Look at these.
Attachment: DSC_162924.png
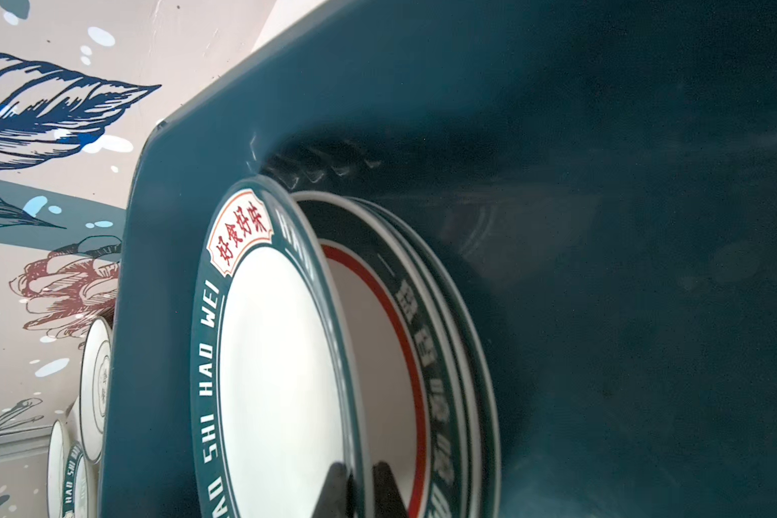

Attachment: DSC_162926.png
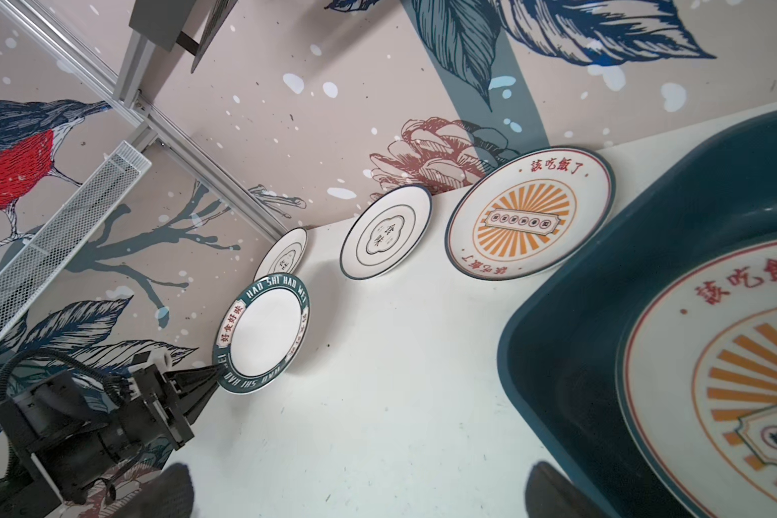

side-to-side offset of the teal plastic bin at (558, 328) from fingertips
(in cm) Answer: Maybe 15.4cm to the right.
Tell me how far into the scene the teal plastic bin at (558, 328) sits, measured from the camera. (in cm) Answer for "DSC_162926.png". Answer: 25.8cm, roughly.
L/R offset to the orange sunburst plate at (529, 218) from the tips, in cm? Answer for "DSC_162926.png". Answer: About 19.4cm to the right.
